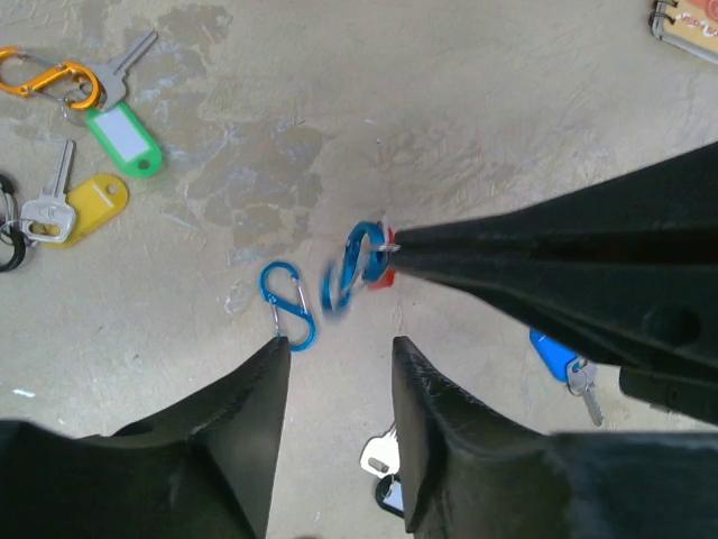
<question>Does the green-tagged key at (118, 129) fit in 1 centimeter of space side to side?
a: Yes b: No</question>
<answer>b: No</answer>
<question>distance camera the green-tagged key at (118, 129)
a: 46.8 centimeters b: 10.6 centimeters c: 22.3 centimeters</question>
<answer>c: 22.3 centimeters</answer>
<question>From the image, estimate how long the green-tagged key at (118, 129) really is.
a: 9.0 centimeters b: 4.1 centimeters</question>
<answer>b: 4.1 centimeters</answer>
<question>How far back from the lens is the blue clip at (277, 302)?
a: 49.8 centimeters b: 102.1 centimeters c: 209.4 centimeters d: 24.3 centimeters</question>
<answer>d: 24.3 centimeters</answer>
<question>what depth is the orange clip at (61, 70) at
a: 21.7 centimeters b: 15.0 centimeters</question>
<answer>a: 21.7 centimeters</answer>
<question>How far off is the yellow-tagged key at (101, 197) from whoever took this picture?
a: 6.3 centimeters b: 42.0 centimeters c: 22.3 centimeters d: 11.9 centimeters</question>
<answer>c: 22.3 centimeters</answer>
